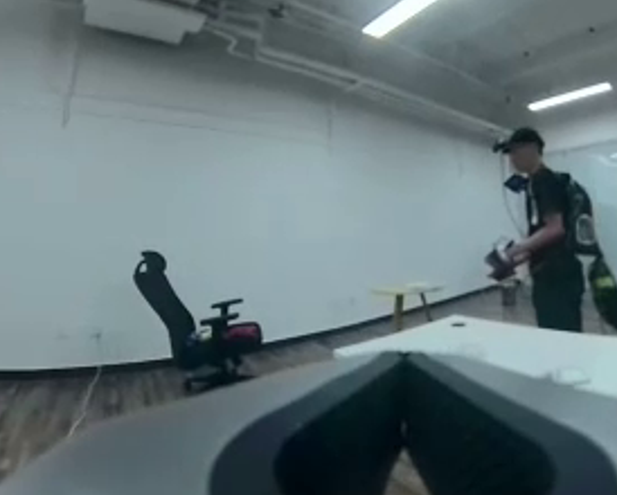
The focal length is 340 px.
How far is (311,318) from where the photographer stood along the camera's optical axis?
349.8 centimetres

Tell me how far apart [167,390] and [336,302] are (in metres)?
1.827

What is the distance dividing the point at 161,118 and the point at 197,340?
1.822 meters

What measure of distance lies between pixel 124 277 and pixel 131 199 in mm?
614

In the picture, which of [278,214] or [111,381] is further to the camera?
[278,214]

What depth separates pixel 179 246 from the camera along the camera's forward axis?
290.2 centimetres

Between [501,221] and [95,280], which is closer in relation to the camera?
[95,280]

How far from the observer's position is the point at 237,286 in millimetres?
3143

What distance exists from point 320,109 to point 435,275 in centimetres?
260.0

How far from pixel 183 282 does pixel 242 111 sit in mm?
1613

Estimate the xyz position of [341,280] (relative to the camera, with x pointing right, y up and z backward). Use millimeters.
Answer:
(338, -351, -3655)

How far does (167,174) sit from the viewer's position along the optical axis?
111.39 inches

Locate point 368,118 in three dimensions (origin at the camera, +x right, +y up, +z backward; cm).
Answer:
(67.1, 154.2, -381.9)

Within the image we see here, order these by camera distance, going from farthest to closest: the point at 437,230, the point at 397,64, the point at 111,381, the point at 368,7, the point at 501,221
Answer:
1. the point at 501,221
2. the point at 437,230
3. the point at 397,64
4. the point at 368,7
5. the point at 111,381

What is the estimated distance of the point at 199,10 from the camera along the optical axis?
2268 millimetres

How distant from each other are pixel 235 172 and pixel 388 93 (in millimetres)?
1854

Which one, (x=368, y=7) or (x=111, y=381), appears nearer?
(x=111, y=381)

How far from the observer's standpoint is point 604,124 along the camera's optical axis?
3536mm

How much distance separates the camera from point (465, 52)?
3.841 metres

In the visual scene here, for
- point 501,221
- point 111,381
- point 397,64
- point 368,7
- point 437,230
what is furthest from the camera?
point 501,221

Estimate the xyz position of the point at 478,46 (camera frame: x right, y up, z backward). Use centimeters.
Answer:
(215.9, 267.4, -361.5)

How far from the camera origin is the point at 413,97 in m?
3.442

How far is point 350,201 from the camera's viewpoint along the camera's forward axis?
3.711 meters
